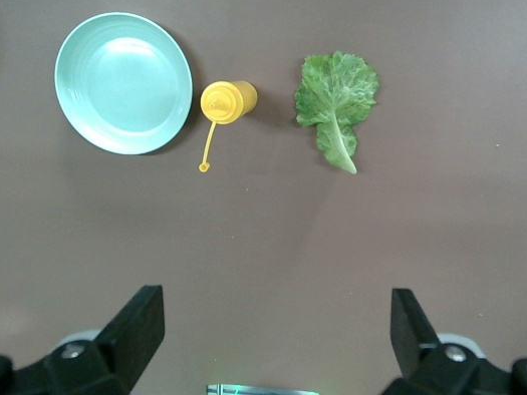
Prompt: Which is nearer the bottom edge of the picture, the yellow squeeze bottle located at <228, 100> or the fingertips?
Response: The fingertips.

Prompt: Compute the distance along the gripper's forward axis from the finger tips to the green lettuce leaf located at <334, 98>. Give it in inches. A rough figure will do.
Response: 16 in.

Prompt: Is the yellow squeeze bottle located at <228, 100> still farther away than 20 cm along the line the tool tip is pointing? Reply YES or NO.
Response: YES.

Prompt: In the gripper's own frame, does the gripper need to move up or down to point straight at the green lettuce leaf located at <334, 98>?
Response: Up.

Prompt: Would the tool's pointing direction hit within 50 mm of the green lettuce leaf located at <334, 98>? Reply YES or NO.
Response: NO.

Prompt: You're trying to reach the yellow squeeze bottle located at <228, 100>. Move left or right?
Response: Left.

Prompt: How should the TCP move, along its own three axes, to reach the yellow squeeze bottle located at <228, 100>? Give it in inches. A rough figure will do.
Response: Left 3 in, up 4 in and forward 11 in.

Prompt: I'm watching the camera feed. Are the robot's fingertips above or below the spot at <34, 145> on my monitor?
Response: Below.

